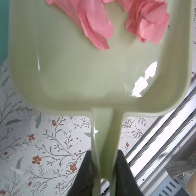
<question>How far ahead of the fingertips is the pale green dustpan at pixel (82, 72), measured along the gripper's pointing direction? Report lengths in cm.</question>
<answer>3.1 centimetres</answer>
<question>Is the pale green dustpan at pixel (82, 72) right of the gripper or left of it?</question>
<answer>left</answer>
